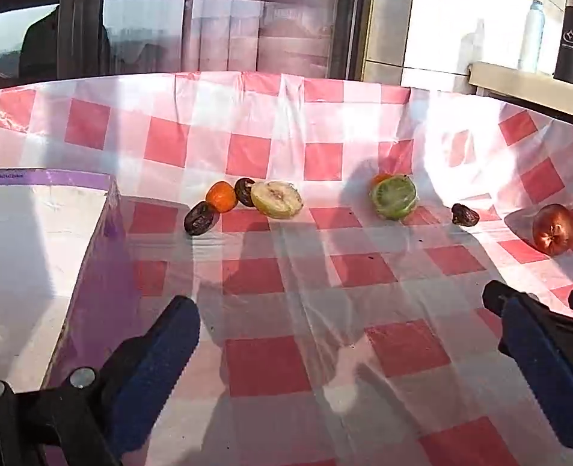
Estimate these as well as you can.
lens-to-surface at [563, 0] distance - 31.0 inches
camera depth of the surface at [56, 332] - 10.5 inches
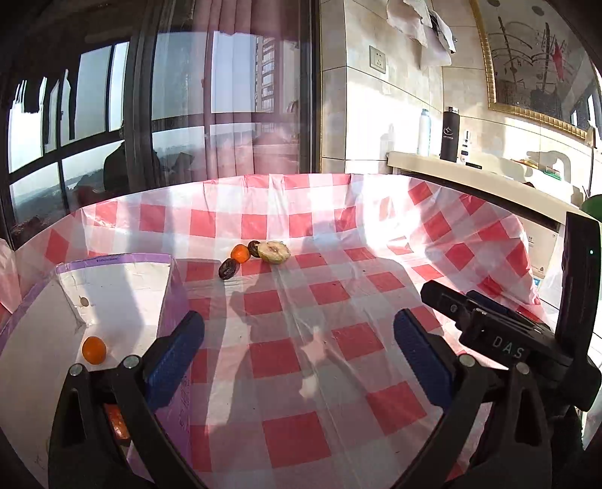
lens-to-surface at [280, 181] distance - 18.8 inches
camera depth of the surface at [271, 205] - 19.1 inches
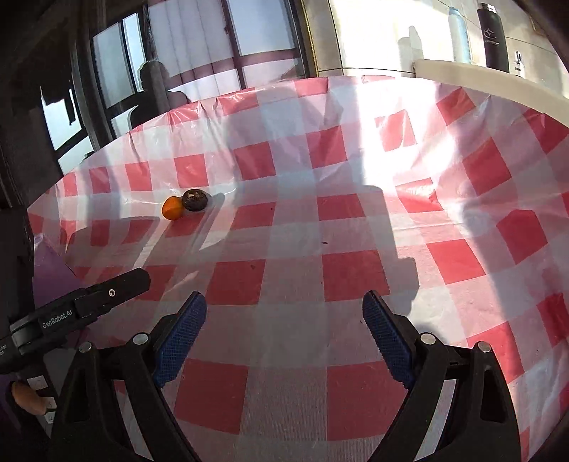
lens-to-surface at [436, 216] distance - 8.9 inches
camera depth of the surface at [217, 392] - 4.9 inches
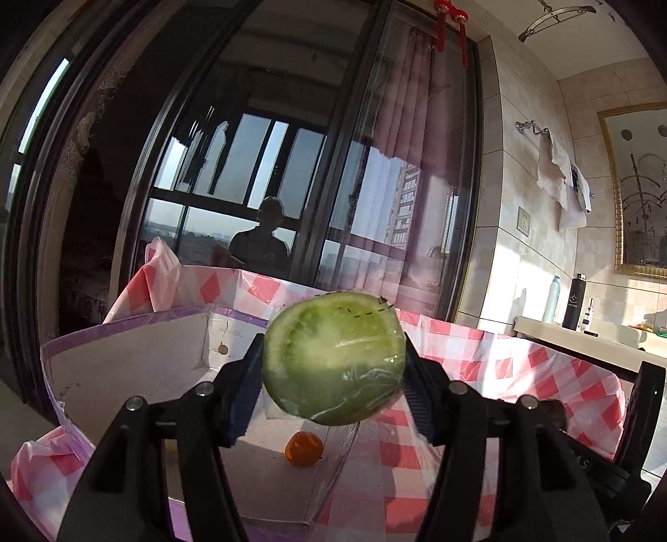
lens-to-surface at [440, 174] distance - 32.6 inches
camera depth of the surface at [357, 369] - 3.7 inches
